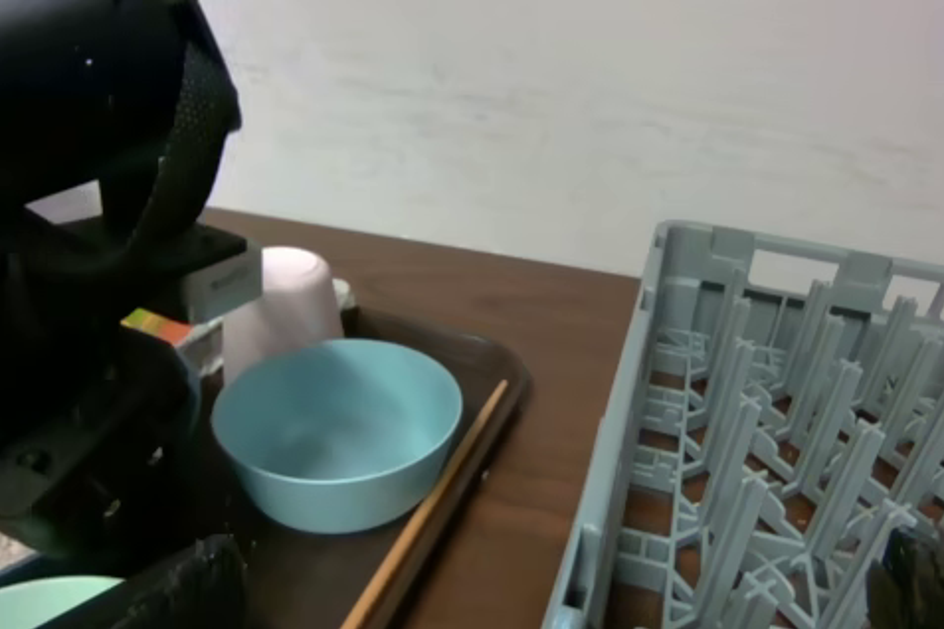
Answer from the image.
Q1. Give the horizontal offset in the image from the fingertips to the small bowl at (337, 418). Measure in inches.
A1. left: 4.9 inches

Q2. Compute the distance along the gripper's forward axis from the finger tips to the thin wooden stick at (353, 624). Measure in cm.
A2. 11.7 centimeters

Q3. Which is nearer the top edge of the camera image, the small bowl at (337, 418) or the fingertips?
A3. the small bowl at (337, 418)

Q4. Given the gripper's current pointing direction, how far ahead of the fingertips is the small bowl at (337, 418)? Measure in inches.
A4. 9.8 inches

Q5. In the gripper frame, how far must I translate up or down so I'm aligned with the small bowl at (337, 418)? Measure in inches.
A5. down: 4.6 inches

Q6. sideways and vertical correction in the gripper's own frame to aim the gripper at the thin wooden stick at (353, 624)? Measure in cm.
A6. left: 7.9 centimeters, down: 13.5 centimeters

